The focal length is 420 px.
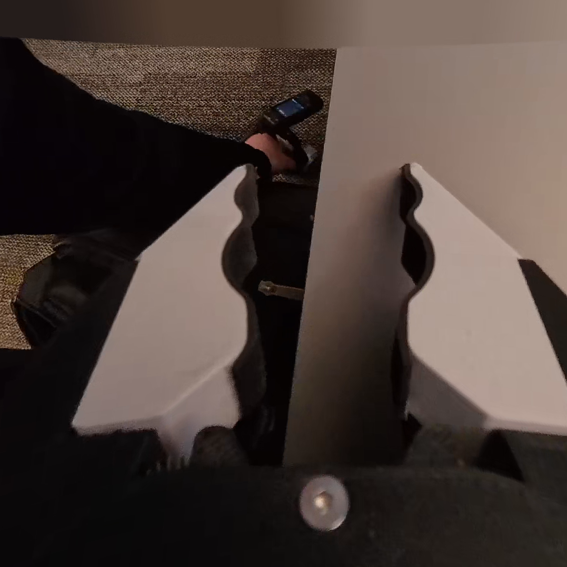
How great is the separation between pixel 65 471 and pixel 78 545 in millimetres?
13

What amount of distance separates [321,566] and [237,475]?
0.045 feet

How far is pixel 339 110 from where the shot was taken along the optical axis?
0.156 m

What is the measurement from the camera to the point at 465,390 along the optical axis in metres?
0.067

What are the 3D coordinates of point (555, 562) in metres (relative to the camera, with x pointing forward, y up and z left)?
(0.048, -0.029, -0.029)

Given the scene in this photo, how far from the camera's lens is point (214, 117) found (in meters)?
0.949

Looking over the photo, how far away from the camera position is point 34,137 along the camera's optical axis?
0.307 m

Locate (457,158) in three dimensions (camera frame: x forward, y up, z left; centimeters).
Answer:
(14.1, 4.6, -6.3)

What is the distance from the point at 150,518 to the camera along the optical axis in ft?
0.182

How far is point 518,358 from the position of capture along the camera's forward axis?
71 mm

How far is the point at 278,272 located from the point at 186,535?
292 mm

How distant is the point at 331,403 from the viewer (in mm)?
147

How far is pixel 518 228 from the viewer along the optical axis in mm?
133

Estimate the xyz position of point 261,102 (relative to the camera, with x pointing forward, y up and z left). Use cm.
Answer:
(92.0, 42.1, 4.8)

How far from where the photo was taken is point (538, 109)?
133 millimetres
